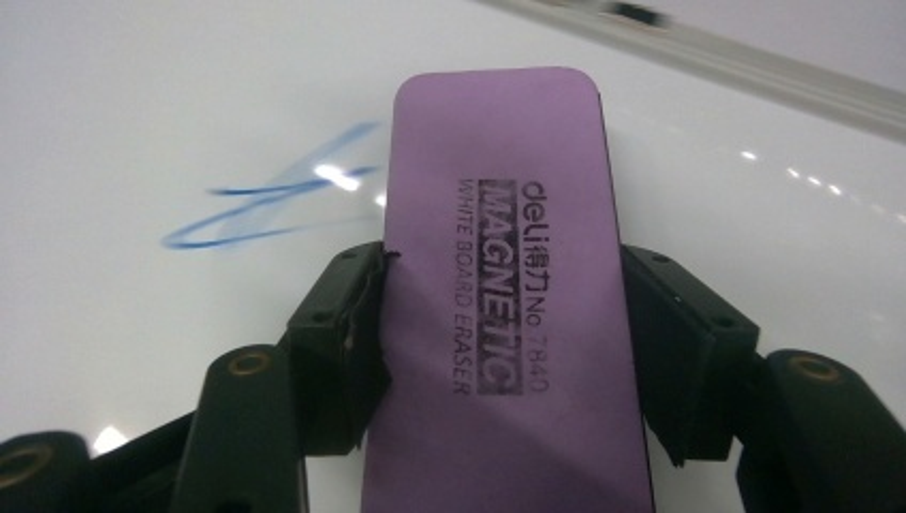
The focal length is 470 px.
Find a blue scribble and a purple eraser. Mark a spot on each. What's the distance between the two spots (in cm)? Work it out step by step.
Blue scribble: pixel (244, 221), depth ≈ 13.6 cm
Purple eraser: pixel (505, 434), depth ≈ 7.5 cm
Offset in the image plane ≈ 8.0 cm
Depth offset = 13.6 - 7.5 = 6.1 cm
Straight-line distance = √(offset in the image plane² + depth offset²) = √(8.0² + 6.1²) = 10.1 cm
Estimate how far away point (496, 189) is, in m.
0.091
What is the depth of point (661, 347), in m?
0.075
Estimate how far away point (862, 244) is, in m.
0.124
